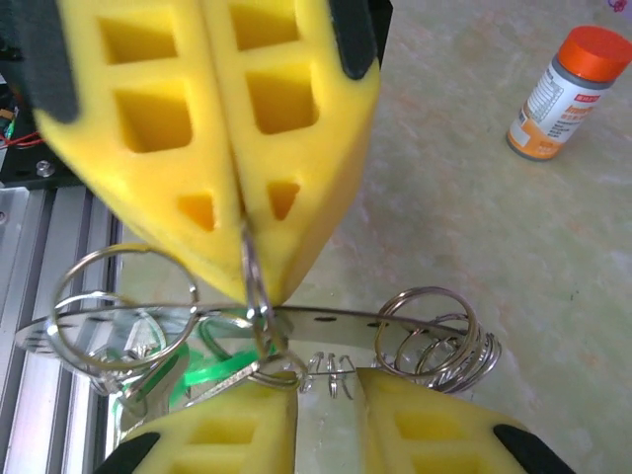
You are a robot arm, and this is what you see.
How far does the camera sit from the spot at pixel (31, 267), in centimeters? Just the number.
27.3

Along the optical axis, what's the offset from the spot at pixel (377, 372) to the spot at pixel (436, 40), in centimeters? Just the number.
40.8

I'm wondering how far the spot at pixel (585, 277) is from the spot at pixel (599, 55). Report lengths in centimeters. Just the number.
17.3

